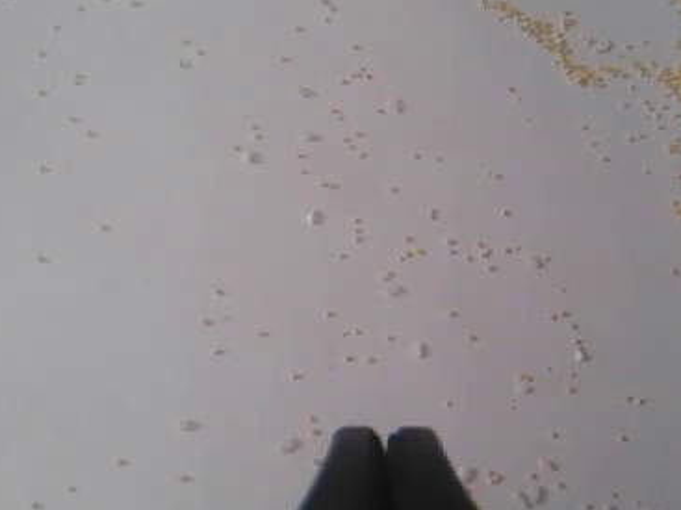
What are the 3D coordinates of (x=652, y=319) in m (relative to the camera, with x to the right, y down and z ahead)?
(0.096, 0.020, 0.278)

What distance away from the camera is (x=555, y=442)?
0.873ft

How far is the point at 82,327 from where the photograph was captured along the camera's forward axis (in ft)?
0.826

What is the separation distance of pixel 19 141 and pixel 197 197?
2.00 inches

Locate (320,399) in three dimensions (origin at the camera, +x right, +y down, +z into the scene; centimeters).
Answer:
(-0.6, 4.1, 25.8)

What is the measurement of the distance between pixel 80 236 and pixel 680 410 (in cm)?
18.3

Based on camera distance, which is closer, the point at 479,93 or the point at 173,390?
the point at 173,390

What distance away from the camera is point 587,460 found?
0.875 ft

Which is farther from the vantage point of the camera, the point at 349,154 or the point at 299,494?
the point at 349,154

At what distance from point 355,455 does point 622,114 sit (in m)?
0.213

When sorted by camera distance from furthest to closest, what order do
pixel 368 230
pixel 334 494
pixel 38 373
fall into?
pixel 368 230 > pixel 38 373 > pixel 334 494

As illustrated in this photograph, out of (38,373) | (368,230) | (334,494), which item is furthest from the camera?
(368,230)

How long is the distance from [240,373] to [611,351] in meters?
0.111

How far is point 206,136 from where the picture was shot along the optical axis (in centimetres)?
26.7

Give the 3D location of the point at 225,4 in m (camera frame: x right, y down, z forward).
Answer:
(-0.034, -0.075, 0.275)

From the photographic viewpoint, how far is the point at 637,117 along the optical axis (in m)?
0.289

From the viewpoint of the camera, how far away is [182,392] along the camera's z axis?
0.253 m

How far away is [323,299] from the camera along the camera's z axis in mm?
263

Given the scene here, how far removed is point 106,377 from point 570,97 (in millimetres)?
164

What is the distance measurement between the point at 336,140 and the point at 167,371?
83 millimetres

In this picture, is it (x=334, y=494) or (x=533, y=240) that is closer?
(x=334, y=494)

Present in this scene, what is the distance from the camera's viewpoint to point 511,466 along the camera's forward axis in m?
0.263

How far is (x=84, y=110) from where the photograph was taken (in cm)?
26.3
